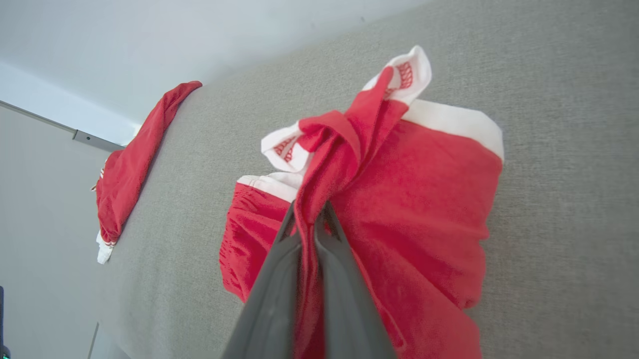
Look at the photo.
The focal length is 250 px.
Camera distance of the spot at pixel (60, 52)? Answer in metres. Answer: 0.661
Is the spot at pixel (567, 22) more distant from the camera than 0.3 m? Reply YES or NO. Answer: NO
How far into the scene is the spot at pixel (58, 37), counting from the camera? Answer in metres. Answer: 0.605
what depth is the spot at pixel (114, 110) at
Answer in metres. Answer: 0.951
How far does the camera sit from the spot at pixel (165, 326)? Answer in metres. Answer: 0.305
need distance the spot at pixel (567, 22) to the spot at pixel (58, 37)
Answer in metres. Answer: 1.023
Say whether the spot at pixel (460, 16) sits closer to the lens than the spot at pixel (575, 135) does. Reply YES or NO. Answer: NO
